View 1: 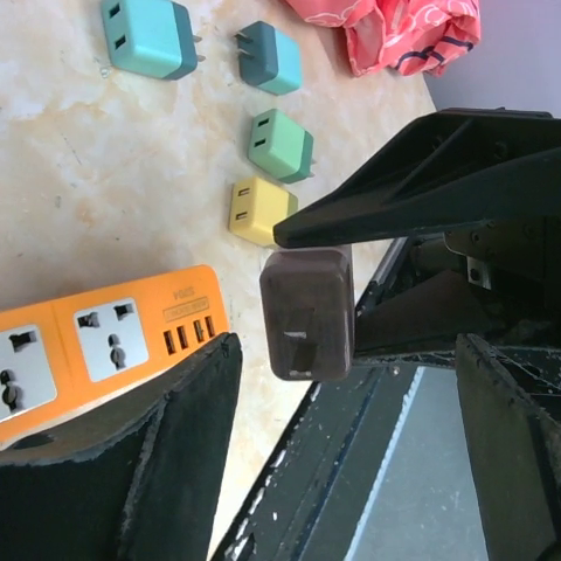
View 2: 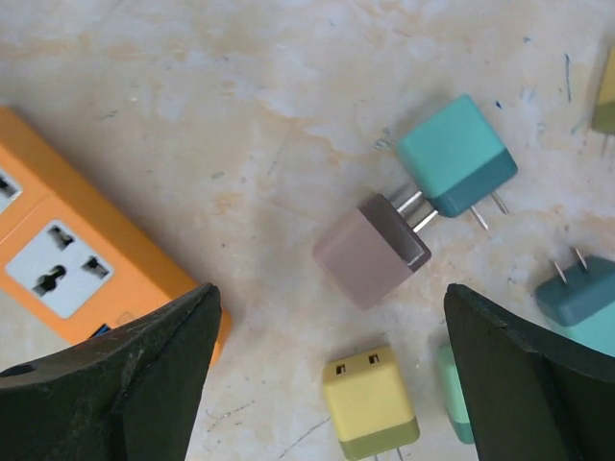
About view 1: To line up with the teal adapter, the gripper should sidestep left.
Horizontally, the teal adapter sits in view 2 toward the right.
